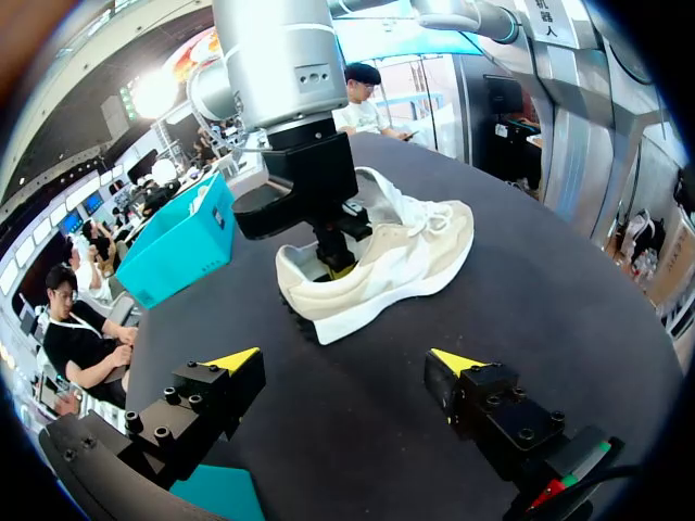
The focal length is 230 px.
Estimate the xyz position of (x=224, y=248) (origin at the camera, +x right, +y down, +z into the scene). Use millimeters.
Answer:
(-271, -39, 463)

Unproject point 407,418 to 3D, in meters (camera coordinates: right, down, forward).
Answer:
(0.062, 0.152, 0.186)

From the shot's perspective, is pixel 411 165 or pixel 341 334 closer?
pixel 341 334

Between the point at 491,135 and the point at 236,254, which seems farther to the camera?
the point at 491,135

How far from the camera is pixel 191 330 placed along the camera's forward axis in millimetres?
347

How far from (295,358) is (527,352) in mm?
282

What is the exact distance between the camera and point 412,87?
2817mm

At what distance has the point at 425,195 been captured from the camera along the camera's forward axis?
44.9 cm

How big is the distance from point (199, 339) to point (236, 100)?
14.44 inches

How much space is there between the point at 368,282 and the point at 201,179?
2.07 m

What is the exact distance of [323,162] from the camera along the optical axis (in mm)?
174

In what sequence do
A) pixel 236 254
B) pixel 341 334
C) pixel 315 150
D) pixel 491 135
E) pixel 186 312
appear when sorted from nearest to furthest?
pixel 315 150 < pixel 341 334 < pixel 186 312 < pixel 236 254 < pixel 491 135

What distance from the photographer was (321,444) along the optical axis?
7.26 inches

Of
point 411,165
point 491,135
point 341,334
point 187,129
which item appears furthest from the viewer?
point 187,129

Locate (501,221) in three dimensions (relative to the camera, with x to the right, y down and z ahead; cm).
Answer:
(28.0, -7.9, 33.9)

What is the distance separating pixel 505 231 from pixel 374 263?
269mm

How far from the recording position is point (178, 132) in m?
3.92

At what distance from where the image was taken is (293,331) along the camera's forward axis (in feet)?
0.98

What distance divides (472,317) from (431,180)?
0.36m

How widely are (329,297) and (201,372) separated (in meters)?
0.17

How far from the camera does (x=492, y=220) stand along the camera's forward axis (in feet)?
1.14

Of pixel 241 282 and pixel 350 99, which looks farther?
pixel 350 99

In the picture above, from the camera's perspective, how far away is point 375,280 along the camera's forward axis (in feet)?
0.76
